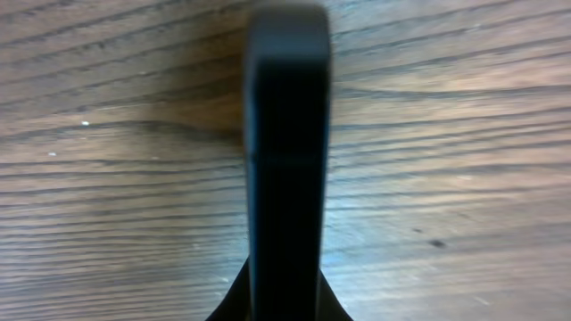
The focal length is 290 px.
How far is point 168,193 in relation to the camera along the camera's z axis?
0.115 metres

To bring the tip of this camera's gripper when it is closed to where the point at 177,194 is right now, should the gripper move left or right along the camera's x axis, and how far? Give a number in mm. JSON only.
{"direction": "left", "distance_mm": 42}

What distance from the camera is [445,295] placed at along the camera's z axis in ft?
0.469

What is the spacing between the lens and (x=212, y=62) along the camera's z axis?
0.312ft

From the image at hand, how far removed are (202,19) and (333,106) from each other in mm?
51

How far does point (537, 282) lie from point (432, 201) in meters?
0.079

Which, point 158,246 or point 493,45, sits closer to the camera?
point 493,45

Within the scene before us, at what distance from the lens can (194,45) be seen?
9.3 centimetres

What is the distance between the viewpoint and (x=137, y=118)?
0.102m

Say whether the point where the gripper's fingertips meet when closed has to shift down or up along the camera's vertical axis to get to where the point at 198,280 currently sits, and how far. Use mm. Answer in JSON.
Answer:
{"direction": "down", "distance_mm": 22}

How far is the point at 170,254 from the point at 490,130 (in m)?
0.139

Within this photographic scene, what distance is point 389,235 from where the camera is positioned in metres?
0.126

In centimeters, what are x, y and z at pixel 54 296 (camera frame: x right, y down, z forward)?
(-11.0, 6.4, 13.6)

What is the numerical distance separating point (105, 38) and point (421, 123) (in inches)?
4.36

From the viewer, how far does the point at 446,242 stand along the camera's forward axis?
129 millimetres

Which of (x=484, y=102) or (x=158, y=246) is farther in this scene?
(x=158, y=246)

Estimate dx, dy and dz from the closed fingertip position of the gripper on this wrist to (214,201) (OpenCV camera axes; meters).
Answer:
(-0.028, -0.017, 0.022)

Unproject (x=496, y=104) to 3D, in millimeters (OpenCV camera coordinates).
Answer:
(76, -20, 103)

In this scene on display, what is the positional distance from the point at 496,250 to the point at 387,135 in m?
0.081

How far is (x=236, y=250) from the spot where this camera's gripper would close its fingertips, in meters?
0.039

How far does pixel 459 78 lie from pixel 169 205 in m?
0.118

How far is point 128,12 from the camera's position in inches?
3.48

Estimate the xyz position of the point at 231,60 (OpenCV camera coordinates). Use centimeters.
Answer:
(-1.8, -3.3, 9.5)

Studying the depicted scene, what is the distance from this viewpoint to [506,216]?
124mm
